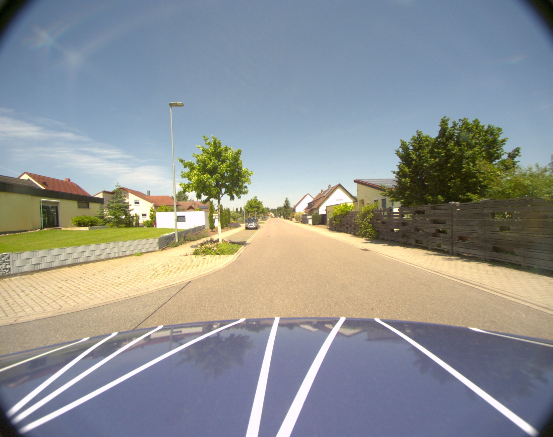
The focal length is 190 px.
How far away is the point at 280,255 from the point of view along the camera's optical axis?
8752 mm

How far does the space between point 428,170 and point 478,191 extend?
168cm

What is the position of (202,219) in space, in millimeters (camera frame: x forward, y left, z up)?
(26782, 10366, 200)

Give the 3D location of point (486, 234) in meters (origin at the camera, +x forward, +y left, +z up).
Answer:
(5.80, -6.25, -0.41)

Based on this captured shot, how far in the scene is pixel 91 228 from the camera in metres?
16.0

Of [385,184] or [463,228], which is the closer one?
[463,228]

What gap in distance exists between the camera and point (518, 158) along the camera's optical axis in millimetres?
6588

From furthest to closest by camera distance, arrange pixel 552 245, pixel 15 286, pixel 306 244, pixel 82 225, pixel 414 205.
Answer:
pixel 82 225 > pixel 306 244 > pixel 414 205 > pixel 15 286 > pixel 552 245

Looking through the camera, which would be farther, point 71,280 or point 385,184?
point 385,184

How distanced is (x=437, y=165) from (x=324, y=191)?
154ft

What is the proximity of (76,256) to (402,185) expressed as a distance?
13.0m

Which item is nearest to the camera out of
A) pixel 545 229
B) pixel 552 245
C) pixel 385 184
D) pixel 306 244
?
pixel 552 245

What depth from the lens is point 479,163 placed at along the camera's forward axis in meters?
6.46

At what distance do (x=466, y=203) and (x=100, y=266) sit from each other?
13629mm

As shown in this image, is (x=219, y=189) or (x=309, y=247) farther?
(x=309, y=247)

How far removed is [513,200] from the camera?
5439 mm

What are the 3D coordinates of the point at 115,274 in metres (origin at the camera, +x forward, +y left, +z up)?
(6.30, 5.28, -1.74)

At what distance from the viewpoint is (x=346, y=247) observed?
1015 centimetres

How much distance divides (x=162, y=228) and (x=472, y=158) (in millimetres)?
25413

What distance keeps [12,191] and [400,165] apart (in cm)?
2384

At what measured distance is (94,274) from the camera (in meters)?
6.31

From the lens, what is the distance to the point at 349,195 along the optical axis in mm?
42728

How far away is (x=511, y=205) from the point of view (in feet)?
17.6
